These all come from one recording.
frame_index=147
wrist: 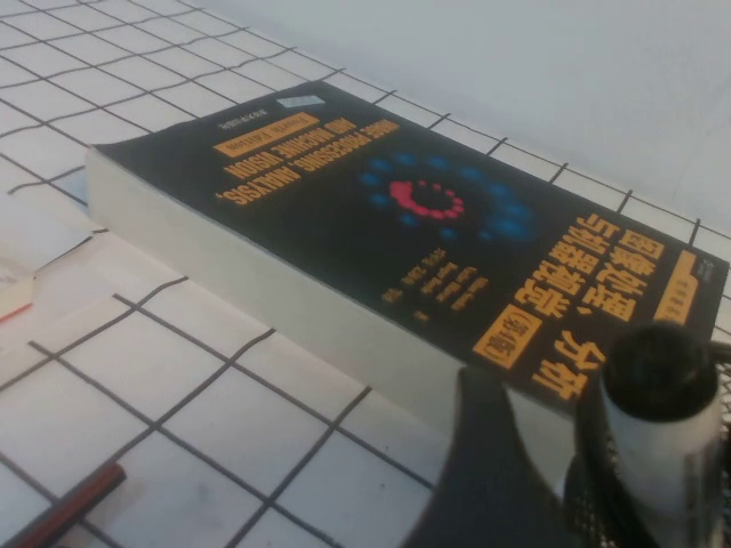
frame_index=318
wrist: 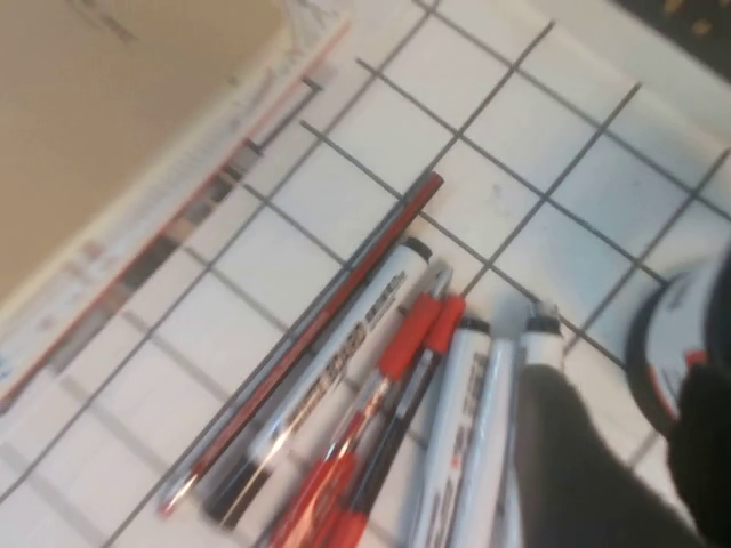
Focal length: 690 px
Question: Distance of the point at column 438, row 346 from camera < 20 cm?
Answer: no

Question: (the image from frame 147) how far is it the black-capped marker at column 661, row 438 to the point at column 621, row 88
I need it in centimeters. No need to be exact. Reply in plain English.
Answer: A straight line from the black-capped marker at column 661, row 438 to the point at column 621, row 88 would be 43 cm long.

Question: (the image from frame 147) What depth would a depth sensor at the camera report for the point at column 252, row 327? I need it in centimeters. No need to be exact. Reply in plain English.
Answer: The point at column 252, row 327 is at a depth of 29 cm.

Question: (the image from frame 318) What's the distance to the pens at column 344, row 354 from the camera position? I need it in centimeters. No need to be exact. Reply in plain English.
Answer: Along the camera's viewing axis, the pens at column 344, row 354 are 29 cm out.

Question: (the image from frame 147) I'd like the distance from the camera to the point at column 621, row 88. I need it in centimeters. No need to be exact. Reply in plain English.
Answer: In camera coordinates, the point at column 621, row 88 has a depth of 47 cm.

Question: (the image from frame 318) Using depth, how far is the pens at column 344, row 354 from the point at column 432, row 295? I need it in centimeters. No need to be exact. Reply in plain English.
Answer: Between the pens at column 344, row 354 and the point at column 432, row 295, the distance is 5 cm.

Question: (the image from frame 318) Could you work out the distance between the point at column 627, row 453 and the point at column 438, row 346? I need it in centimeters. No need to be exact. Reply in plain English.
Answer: The direct distance between the point at column 627, row 453 and the point at column 438, row 346 works out to 9 cm.

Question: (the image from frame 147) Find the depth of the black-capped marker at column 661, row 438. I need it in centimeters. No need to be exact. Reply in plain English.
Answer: The range from the camera to the black-capped marker at column 661, row 438 is 10 cm.

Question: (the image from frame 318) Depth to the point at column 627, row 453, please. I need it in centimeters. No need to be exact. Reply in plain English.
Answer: The distance from the camera to the point at column 627, row 453 comes out to 28 cm.

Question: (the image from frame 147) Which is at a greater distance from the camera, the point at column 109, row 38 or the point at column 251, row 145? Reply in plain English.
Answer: Between the point at column 109, row 38 and the point at column 251, row 145, the more distant from the lens is the point at column 109, row 38.

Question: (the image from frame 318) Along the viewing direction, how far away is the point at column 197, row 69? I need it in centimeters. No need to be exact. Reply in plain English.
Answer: Along the camera's viewing axis, the point at column 197, row 69 is 30 cm out.

